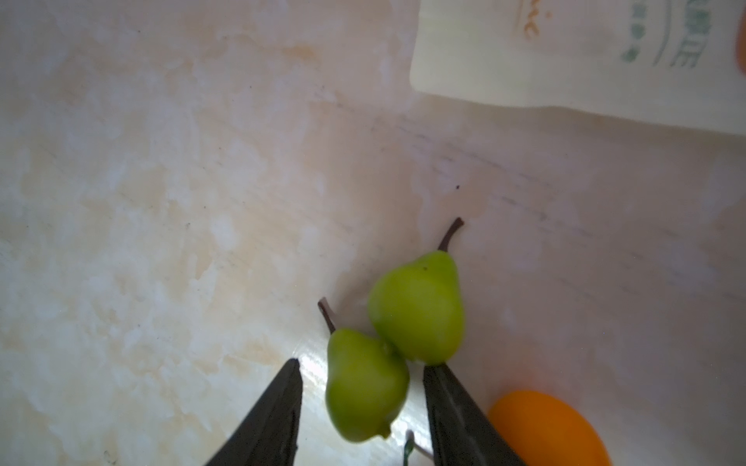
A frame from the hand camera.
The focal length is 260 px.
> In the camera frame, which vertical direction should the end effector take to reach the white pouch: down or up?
up
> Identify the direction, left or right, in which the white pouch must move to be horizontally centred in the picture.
left
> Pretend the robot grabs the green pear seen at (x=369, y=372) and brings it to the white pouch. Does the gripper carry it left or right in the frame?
right
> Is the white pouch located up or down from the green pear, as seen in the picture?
up
